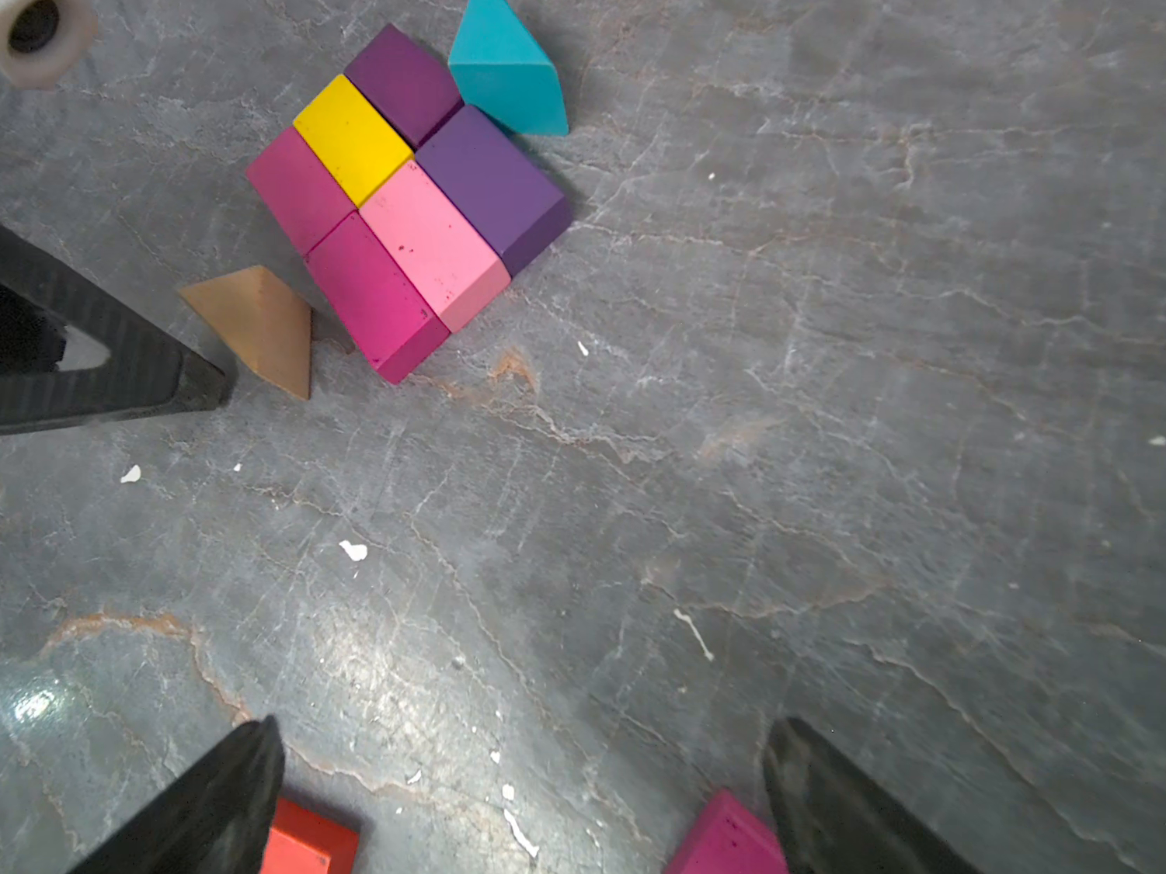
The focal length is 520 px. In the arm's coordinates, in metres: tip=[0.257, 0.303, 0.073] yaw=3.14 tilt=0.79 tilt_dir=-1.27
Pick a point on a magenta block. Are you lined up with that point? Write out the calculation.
Magenta block: pixel (730, 861)
Spot straight below the gripper: (588, 695)
Offset right in the picture ≈ 0.035 m
Offset up in the picture ≈ -0.030 m
Picture right, in the arm's axes = (cos(yaw), sin(yaw)) = (cos(3.14), sin(3.14)) = (-1.000, 0.002)
Picture up, in the arm's axes = (-sin(yaw), cos(yaw)) = (-0.002, -1.000)
Move = offset right * picture right + offset up * picture up = 0.035 * (-1.000, 0.002) + (-0.030) * (-0.002, -1.000) = (-0.035, 0.030) m
Target = tip + move = (0.257, 0.303) + (-0.035, 0.030) = (0.222, 0.333) m
Length of the move = sqrt((-0.035)^2 + 0.030^2) = 0.046 m
Lined up (within 0.02 m)? 0.046 >= 0.02, so no
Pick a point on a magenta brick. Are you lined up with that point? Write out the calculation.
Magenta brick: pixel (376, 294)
Spot straight below the gripper: (588, 695)
Offset right in the picture ≈ -0.072 m
Offset up in the picture ≈ 0.127 m
Picture right, in the arm's axes = (cos(yaw), sin(yaw)) = (cos(3.14), sin(3.14)) = (-1.000, 0.002)
Picture up, in the arm's axes = (-sin(yaw), cos(yaw)) = (-0.002, -1.000)
Move = offset right * picture right + offset up * picture up = -0.072 * (-1.000, 0.002) + 0.127 * (-0.002, -1.000) = (0.072, -0.127) m
Target = tip + move = (0.257, 0.303) + (0.072, -0.127) = (0.329, 0.176) m
Length of the move = sqrt(0.072^2 + (-0.127)^2) = 0.146 m
Lined up (within 0.02 m)? 0.146 >= 0.02, so no
